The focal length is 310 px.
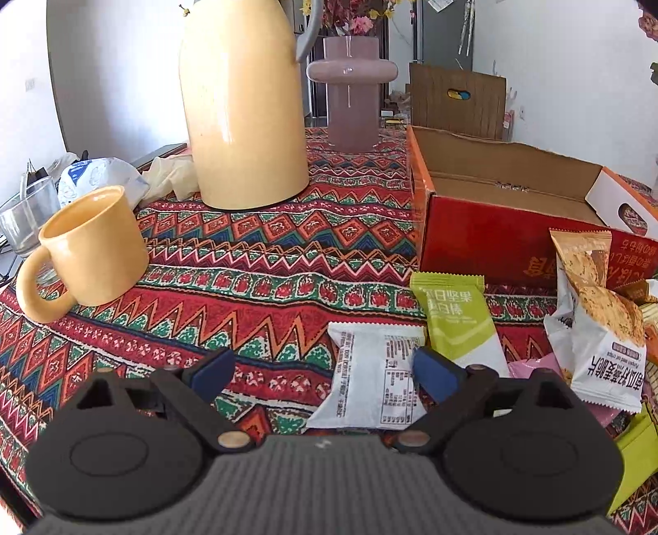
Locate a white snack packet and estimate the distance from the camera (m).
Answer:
[370,379], 0.148 m

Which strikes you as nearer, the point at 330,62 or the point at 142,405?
the point at 142,405

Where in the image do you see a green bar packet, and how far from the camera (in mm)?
(457, 321), 170 mm

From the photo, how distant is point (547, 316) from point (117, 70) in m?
3.74

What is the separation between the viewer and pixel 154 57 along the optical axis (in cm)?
207.8

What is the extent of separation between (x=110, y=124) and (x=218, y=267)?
3.66 metres

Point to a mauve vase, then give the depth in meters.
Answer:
[352,91], 0.423 meters

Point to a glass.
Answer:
(25, 222)

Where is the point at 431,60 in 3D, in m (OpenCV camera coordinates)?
(1.015, -2.040, 2.288)

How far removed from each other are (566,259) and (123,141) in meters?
3.79

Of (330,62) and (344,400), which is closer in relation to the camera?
(344,400)

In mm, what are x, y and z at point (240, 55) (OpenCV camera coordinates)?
(-81, -209, 232)

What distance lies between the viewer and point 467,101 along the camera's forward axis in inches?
37.95

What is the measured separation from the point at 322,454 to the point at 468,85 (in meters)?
1.30

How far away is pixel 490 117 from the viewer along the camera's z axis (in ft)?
3.18

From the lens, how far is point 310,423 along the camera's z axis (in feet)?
0.45

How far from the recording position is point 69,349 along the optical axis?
17.9cm

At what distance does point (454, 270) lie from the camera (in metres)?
0.22

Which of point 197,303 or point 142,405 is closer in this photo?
point 142,405

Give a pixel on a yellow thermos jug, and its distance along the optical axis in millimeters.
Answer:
[243, 103], 262 millimeters

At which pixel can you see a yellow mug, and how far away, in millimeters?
(91, 247), 192 millimeters

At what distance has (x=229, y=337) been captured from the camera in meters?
0.19

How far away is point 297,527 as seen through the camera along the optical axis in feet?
0.12
